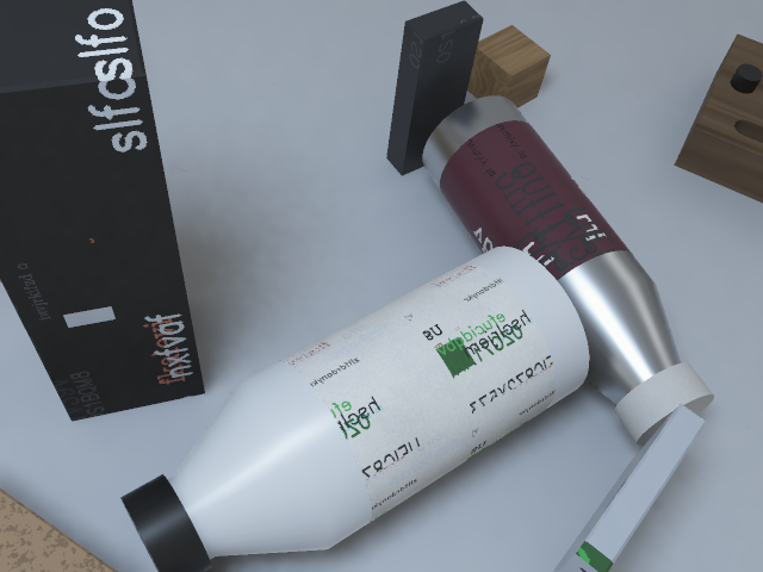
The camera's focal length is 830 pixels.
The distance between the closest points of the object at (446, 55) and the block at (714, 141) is 102 millimeters.
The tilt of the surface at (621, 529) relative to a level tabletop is 0 degrees.
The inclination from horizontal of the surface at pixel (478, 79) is 90 degrees.
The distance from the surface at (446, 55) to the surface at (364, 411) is 149 millimeters.
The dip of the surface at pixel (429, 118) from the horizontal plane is 90 degrees.
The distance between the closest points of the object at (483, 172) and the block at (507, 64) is 27 millimeters.
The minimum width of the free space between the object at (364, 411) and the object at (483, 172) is 4 millimeters.
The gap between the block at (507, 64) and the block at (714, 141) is 71 millimeters.
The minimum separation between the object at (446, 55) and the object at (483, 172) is 9 millimeters.
